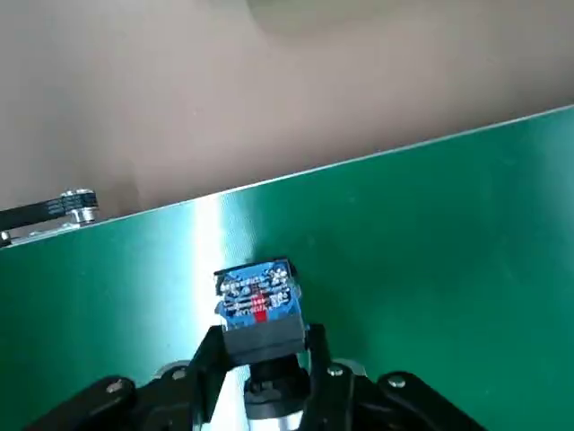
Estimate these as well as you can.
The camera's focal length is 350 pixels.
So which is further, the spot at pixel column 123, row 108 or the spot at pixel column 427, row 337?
The spot at pixel column 123, row 108.
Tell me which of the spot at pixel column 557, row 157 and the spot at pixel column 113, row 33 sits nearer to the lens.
The spot at pixel column 557, row 157.
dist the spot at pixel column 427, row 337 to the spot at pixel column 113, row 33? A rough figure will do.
Approx. 12 inches.
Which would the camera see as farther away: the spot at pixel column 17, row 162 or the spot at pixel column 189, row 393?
The spot at pixel column 17, row 162.
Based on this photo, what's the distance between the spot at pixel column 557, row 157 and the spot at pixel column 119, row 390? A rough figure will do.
Approx. 8 inches.
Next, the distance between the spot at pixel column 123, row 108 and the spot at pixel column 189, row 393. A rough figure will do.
Approx. 9 inches.
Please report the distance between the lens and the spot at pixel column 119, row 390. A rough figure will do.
Approx. 4 inches.
